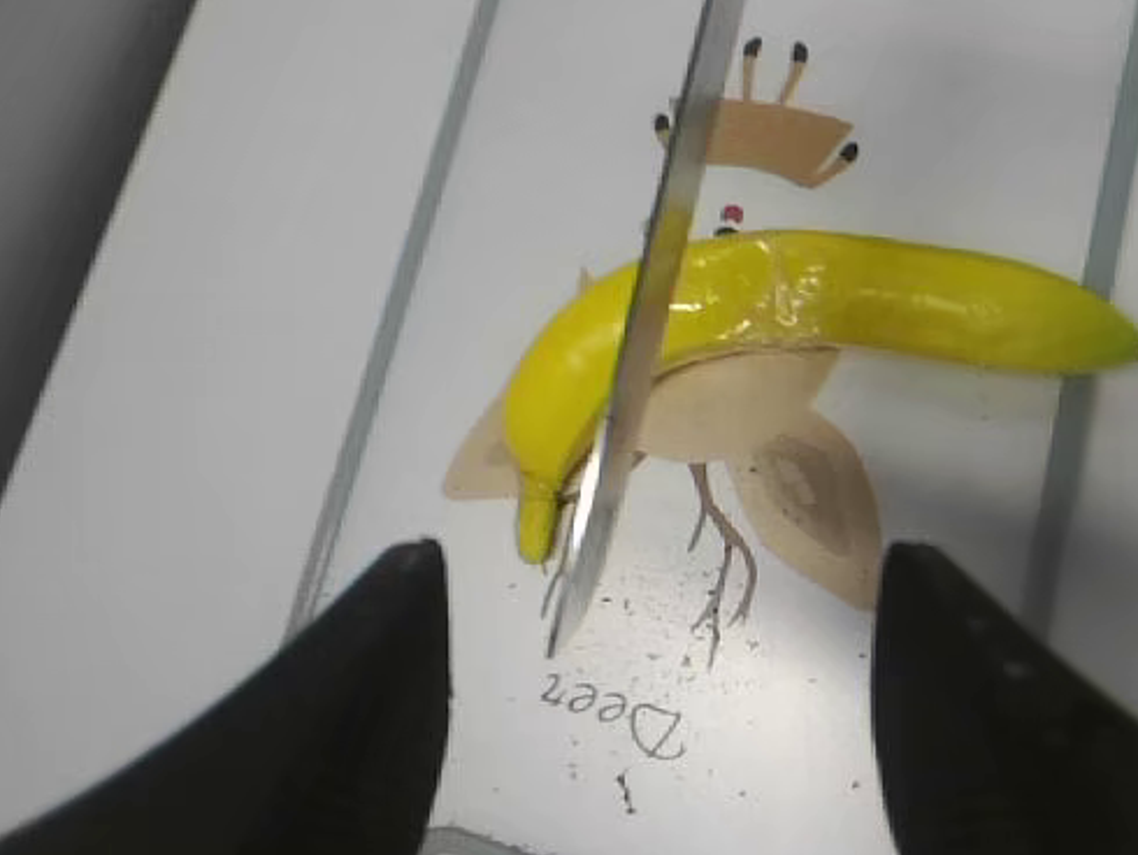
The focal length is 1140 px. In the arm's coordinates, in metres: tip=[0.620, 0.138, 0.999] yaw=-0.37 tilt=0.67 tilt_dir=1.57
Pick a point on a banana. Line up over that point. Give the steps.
Banana: pixel (753, 289)
Spot straight below the gripper: (856, 633)
Error right in the image ~ -0.022 m
Error up in the image ~ 0.092 m
Image right, in the arm's axes = (cos(yaw), sin(yaw)) = (cos(-0.37), sin(-0.37)) = (0.932, -0.362)
Image up, in the arm's axes = (-sin(yaw), cos(yaw)) = (0.362, 0.932)
Move = error right * image right + error up * image up = -0.022 * (0.932, -0.362) + 0.092 * (0.362, 0.932) = (0.013, 0.094) m
Goal = tip + move = (0.620, 0.138) + (0.013, 0.094) = (0.633, 0.232) m
Length of the move = sqrt(0.013**2 + 0.094**2) = 0.095 m
Lined up before moving (within 0.02 m)? 0.095 >= 0.02, so no
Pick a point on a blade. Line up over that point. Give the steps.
Blade: pixel (598, 521)
Spot straight below the gripper: (856, 633)
Error right in the image ~ -0.075 m
Error up in the image ~ 0.031 m
Image right, in the arm's axes = (cos(yaw), sin(yaw)) = (cos(-0.37), sin(-0.37)) = (0.932, -0.362)
Image up, in the arm's axes = (-sin(yaw), cos(yaw)) = (0.362, 0.932)
Move = error right * image right + error up * image up = -0.075 * (0.932, -0.362) + 0.031 * (0.362, 0.932) = (-0.059, 0.056) m
Goal = tip + move = (0.620, 0.138) + (-0.059, 0.056) = (0.561, 0.194) m
Length of the move = sqrt((-0.059)**2 + 0.056**2) = 0.081 m
Lined up before moving (within 0.02 m)? 0.081 >= 0.02, so no
